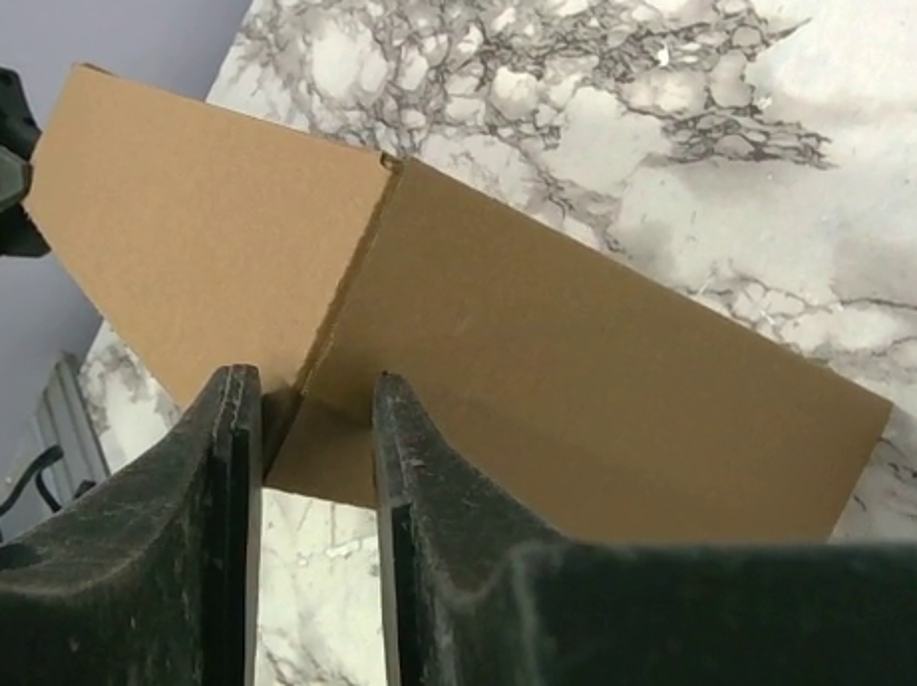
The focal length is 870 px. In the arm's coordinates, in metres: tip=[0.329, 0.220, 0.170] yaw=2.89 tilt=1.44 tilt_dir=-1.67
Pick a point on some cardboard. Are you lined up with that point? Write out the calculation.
Cardboard: pixel (271, 249)
Going straight down, the gripper lands at: (480, 432)
Gap right in the image ≈ -0.010 m
Gap up in the image ≈ 0.030 m
Image right, in the arm's axes = (cos(yaw), sin(yaw)) = (cos(2.89), sin(2.89)) = (-0.969, 0.249)
Image up, in the arm's axes = (-sin(yaw), cos(yaw)) = (-0.249, -0.969)
Move = gap right × image right + gap up × image up = -0.010 × (-0.969, 0.249) + 0.030 × (-0.249, -0.969) = (0.002, -0.032) m
New position = tip + move = (0.329, 0.220) + (0.002, -0.032) = (0.331, 0.188) m
Distance to move = √(0.002² + (-0.032)²) = 0.032 m
Lined up (within 0.02 m)? 0.032 ≥ 0.02, so no
